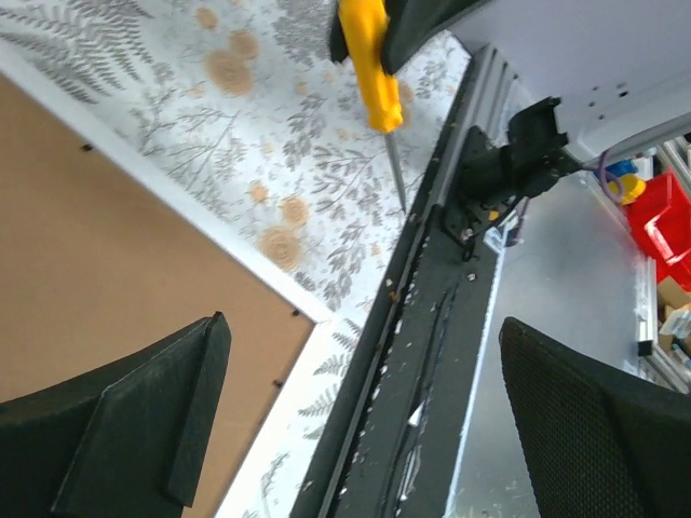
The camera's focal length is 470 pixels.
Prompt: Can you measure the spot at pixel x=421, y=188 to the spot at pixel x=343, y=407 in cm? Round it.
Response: 28

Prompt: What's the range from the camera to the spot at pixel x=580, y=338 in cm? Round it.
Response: 68

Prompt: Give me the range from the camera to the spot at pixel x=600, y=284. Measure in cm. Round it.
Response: 77

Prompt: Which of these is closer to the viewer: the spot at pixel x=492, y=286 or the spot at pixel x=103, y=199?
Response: spot at pixel x=103, y=199

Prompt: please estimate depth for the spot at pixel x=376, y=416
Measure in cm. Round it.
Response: 42

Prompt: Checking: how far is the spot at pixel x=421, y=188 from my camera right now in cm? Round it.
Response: 56

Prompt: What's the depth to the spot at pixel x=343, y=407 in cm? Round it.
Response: 41

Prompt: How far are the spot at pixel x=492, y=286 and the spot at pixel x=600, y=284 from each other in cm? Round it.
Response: 32

